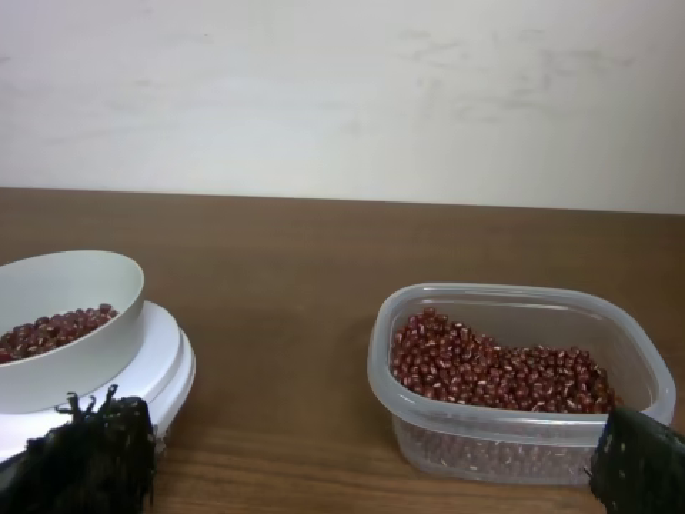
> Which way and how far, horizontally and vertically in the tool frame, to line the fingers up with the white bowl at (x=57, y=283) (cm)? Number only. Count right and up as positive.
[-23.1, -8.1]
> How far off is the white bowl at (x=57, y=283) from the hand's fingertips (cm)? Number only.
32.5
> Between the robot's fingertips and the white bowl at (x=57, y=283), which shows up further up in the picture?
the white bowl at (x=57, y=283)
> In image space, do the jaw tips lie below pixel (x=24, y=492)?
no
